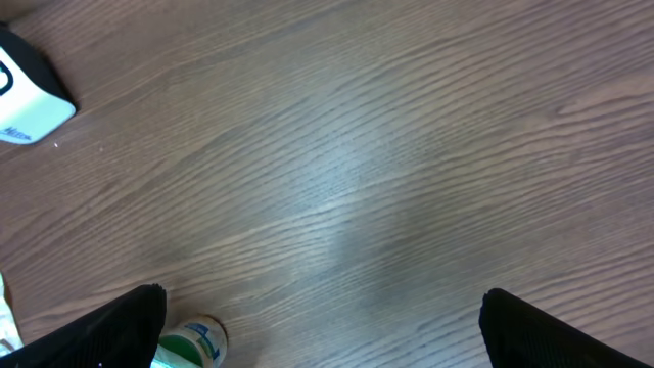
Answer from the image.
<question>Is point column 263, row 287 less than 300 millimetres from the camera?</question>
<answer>no</answer>
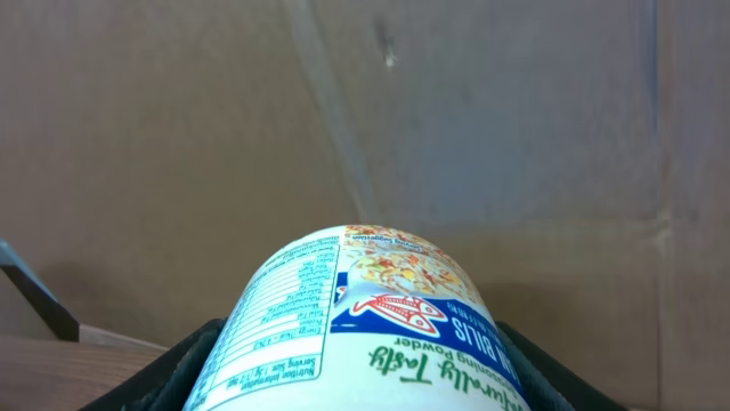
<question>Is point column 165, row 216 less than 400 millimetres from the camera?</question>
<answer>yes</answer>
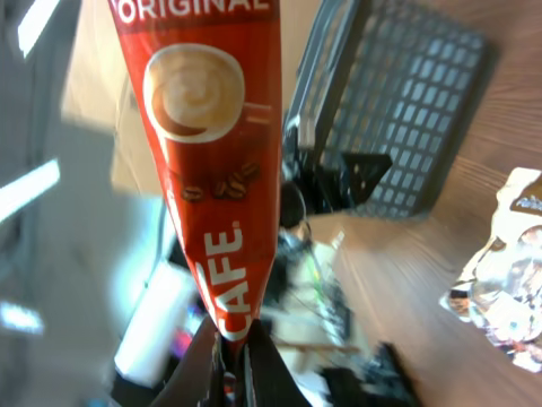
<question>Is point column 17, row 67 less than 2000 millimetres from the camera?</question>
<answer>no</answer>
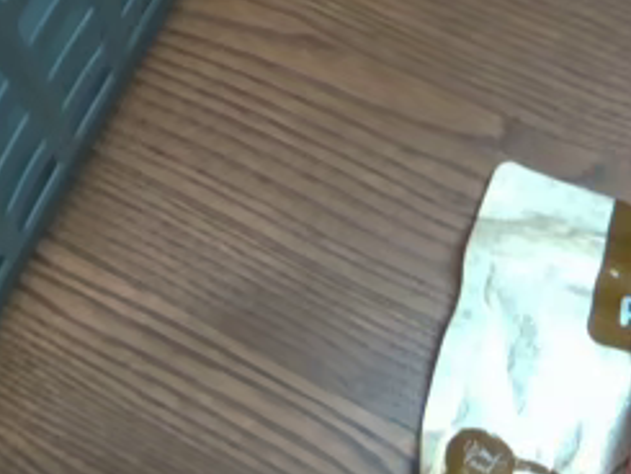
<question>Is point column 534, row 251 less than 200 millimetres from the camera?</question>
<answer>no</answer>
